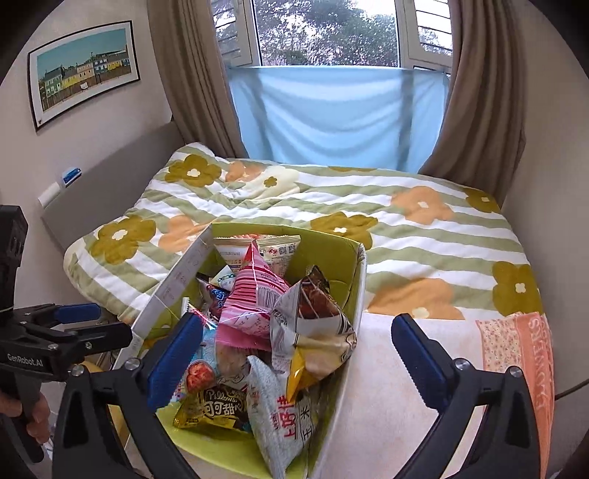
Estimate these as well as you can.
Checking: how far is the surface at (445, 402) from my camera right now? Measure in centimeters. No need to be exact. 6
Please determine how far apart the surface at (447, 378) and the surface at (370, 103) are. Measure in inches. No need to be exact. 52
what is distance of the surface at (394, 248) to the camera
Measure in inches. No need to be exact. 26
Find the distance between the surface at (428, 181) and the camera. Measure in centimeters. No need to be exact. 91
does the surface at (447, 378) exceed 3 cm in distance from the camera yes
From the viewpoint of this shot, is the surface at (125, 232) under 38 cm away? no
